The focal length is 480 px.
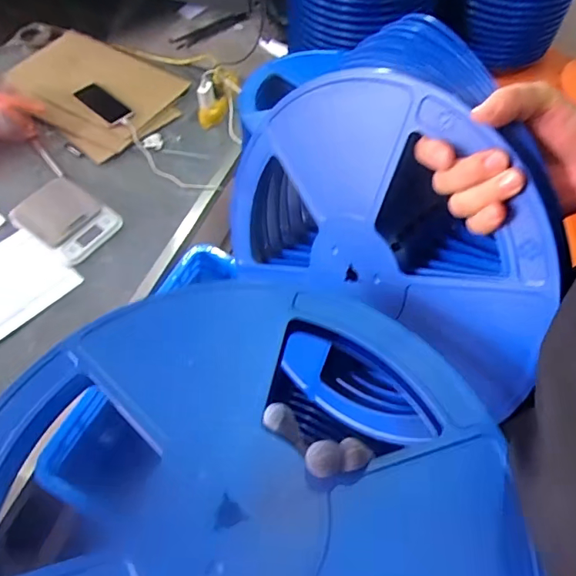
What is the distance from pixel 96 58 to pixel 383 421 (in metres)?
1.287

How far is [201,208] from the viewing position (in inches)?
40.63

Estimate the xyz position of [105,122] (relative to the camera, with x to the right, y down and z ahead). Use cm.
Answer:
(-43.9, -40.0, 114.7)

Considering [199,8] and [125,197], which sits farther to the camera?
[199,8]

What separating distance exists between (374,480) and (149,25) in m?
2.613

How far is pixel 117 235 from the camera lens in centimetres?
99.8

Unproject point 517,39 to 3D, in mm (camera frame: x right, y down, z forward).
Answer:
(540, -586, 1121)

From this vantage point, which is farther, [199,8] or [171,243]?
[199,8]

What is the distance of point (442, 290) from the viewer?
361 mm

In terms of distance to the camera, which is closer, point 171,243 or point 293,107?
point 293,107

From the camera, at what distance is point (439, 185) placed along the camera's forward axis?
1.097 ft

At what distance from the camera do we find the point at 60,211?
1040 mm

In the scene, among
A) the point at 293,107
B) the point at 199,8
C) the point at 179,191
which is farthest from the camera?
the point at 199,8

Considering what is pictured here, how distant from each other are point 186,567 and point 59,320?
2.529ft

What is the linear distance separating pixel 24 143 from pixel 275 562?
3.871 ft

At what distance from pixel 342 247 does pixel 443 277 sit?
0.094 meters

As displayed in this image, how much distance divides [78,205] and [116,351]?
84.3 cm

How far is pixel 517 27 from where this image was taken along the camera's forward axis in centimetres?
108.8

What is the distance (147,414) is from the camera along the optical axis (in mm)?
291

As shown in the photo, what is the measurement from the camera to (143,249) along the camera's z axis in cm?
101.3

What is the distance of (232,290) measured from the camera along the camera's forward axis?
1.169 ft

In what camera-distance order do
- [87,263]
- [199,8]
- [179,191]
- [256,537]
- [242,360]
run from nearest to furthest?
[256,537], [242,360], [87,263], [179,191], [199,8]

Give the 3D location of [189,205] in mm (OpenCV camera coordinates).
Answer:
(-218, -182, 1047)
